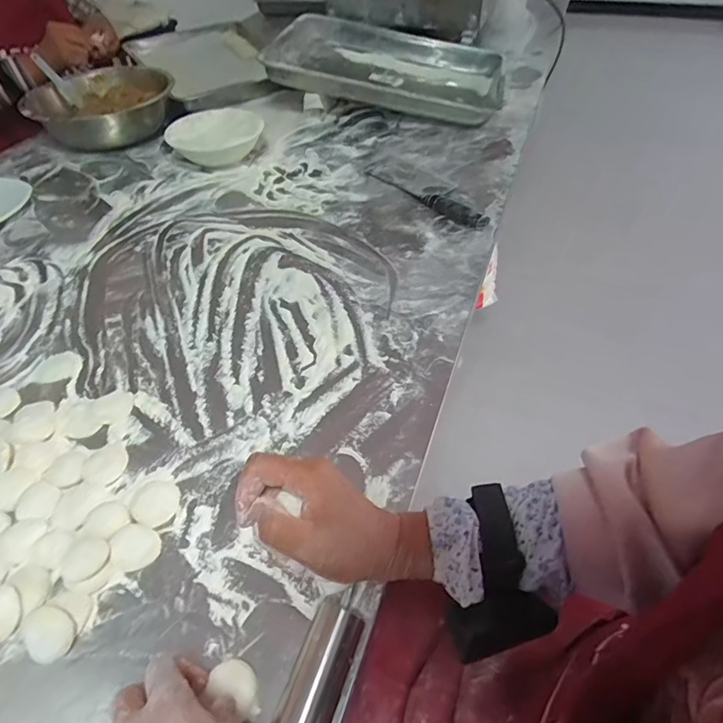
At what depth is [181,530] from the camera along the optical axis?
16.60 inches

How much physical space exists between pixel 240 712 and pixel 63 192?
0.882m

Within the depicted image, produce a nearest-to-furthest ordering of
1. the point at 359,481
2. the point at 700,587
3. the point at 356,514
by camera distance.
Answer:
the point at 700,587
the point at 356,514
the point at 359,481

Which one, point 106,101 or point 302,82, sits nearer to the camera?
point 302,82

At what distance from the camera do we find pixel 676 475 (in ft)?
0.915

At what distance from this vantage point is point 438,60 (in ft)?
3.865

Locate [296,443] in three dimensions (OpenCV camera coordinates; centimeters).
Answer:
(-6.6, 8.3, 47.8)

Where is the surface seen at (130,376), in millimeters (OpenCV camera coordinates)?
(-269, 18, 548)

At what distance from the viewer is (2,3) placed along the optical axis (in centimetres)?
104.7

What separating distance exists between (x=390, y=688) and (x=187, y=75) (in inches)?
64.34

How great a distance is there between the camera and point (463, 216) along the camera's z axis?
720mm

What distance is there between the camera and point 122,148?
0.960 m

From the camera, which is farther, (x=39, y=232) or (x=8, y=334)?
(x=39, y=232)

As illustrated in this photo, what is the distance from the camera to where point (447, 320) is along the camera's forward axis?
588 millimetres

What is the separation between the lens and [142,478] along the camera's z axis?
0.456m

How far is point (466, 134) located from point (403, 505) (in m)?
0.806

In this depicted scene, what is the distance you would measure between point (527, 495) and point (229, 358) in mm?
372

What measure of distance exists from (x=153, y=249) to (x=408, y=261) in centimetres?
38.4

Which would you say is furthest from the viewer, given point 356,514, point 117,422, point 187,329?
point 187,329

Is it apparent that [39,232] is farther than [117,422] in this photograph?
Yes

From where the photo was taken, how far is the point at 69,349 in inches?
22.92

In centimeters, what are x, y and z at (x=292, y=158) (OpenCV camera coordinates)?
(-13.1, -38.6, 89.6)

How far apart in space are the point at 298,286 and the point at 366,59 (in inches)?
32.98
